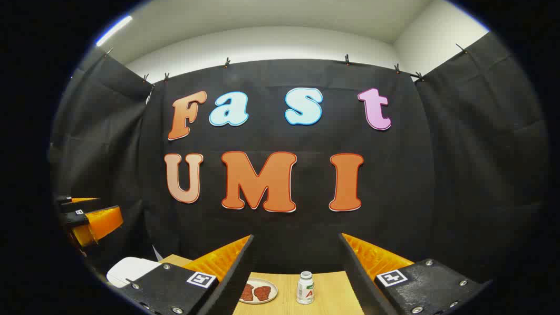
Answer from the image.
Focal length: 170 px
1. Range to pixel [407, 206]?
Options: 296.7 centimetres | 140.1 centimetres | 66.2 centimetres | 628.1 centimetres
66.2 centimetres
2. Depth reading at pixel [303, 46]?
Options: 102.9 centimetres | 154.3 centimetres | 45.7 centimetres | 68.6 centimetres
102.9 centimetres
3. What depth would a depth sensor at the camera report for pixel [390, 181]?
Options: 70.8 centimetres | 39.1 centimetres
70.8 centimetres
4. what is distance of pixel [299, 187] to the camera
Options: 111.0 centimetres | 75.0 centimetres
75.0 centimetres
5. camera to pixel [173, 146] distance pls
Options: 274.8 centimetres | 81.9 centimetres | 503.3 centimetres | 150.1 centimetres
81.9 centimetres
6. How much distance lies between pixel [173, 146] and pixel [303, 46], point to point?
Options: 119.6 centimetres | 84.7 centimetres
119.6 centimetres
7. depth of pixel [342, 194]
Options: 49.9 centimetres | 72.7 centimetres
72.7 centimetres
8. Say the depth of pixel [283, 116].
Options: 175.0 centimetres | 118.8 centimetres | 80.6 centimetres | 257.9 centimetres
80.6 centimetres
